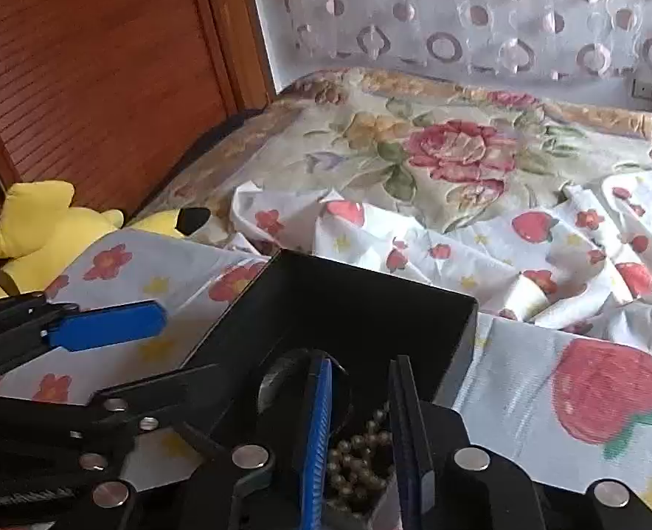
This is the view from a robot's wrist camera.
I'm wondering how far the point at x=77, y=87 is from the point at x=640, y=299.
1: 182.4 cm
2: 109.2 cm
2
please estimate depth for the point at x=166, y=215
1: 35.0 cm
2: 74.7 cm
2
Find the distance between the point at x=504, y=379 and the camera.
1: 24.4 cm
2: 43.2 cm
1
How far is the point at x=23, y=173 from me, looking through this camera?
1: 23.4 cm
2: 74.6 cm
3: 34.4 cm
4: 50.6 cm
2
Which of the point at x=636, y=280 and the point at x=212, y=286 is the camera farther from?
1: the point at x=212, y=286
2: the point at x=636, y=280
2
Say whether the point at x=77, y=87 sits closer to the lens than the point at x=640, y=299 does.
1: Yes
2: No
2
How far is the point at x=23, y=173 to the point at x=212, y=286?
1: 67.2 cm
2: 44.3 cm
1
